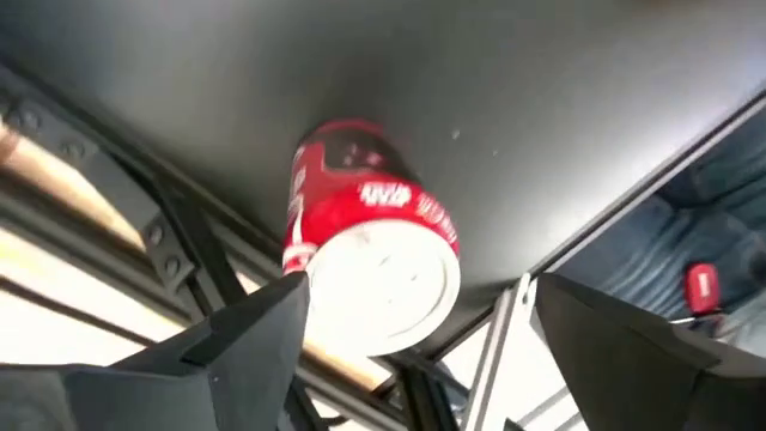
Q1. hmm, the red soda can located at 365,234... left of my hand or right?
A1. Pretty sure it's left.

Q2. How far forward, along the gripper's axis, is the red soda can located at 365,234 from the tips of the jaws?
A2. Around 2.1 cm to go.

